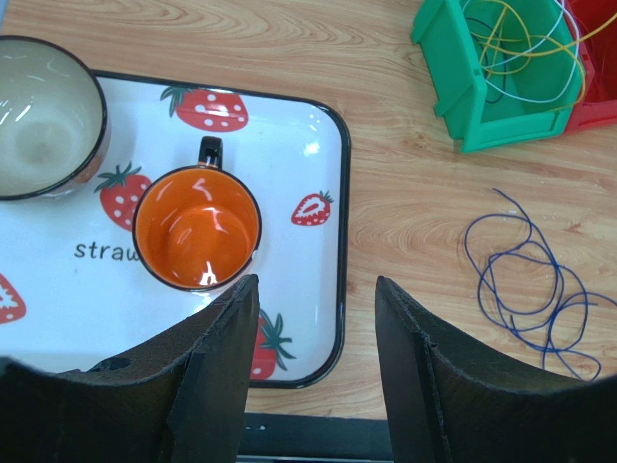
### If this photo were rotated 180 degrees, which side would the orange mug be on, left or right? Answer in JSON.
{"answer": "right"}

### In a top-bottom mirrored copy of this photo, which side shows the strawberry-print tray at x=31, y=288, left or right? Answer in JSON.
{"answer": "left"}

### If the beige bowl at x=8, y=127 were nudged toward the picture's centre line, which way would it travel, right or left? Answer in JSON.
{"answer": "right"}

